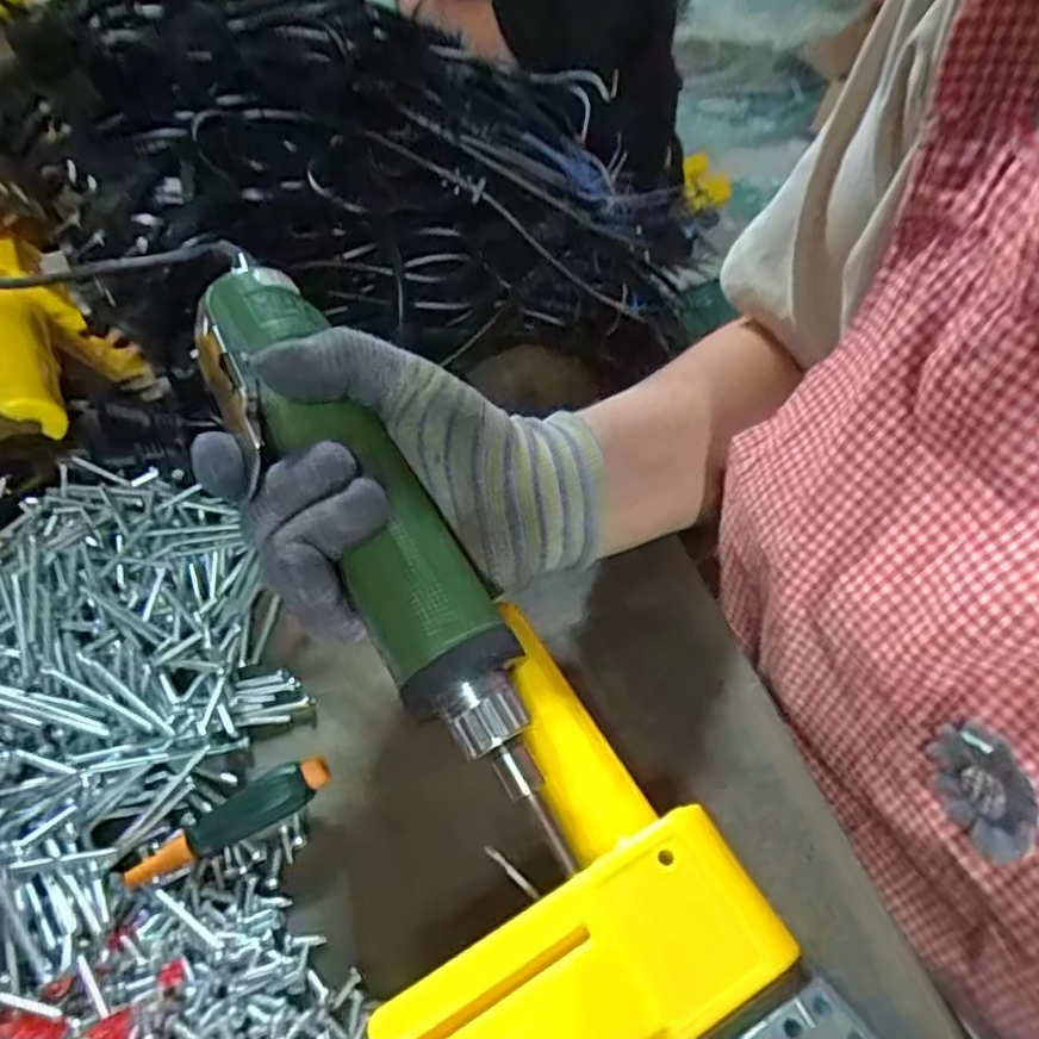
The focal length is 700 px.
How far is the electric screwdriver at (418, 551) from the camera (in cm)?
24.1
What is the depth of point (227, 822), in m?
0.253
